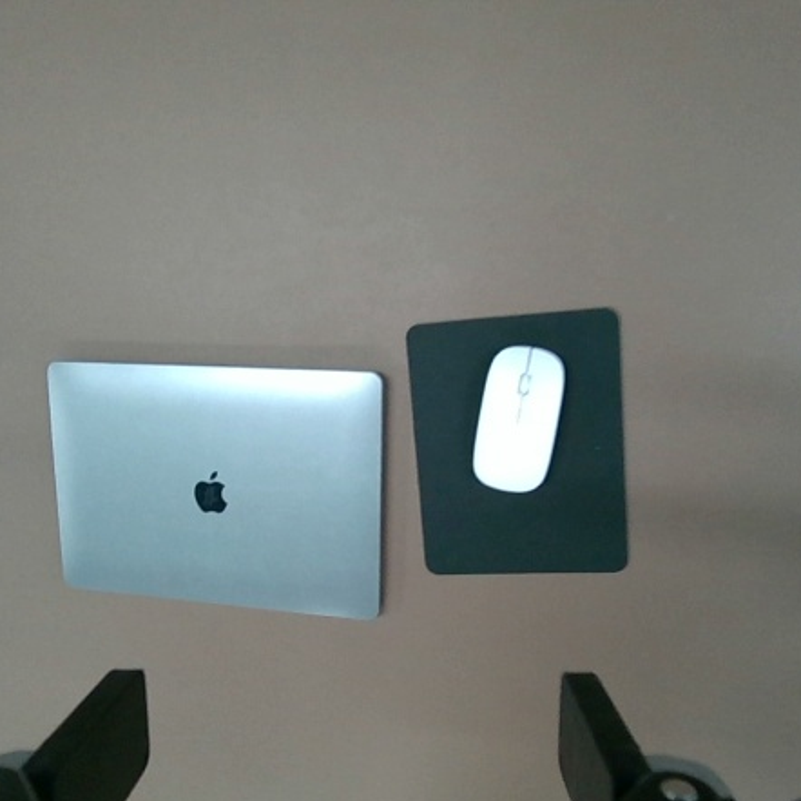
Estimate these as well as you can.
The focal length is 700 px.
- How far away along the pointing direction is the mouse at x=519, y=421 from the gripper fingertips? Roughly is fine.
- 374 mm
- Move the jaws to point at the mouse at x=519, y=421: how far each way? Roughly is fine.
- 102 mm right, 46 mm up
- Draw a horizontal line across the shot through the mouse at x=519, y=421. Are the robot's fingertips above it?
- no
